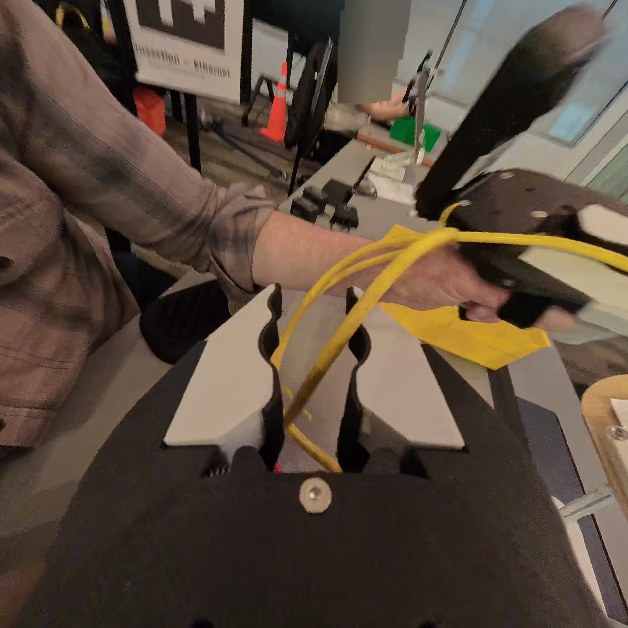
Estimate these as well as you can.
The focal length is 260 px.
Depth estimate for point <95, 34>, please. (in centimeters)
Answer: It's roughly 109.4 centimeters from the lens.
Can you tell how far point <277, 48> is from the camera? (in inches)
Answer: Estimated at 149.6 inches.
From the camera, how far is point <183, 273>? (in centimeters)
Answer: 117.6 centimeters or so.
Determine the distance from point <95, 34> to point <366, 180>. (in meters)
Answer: Best guess: 1.273 meters.
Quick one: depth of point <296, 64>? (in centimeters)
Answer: 337.5 centimeters or so.
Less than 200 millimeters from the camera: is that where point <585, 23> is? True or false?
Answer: true
